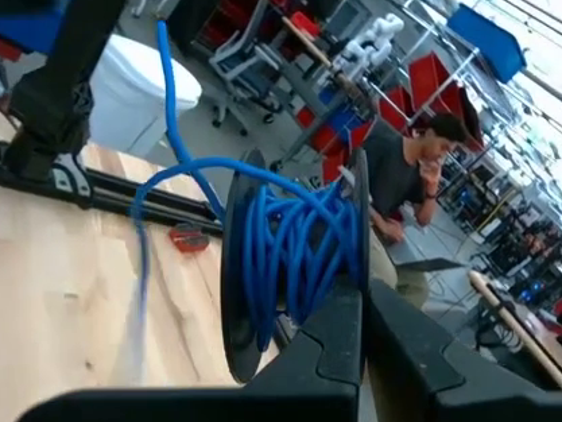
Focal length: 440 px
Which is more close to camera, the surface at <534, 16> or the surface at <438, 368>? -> The surface at <438, 368>
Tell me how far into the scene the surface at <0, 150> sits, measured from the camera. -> 0.622 m
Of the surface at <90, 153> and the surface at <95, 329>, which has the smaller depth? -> The surface at <95, 329>
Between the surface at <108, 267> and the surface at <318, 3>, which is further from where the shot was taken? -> The surface at <318, 3>
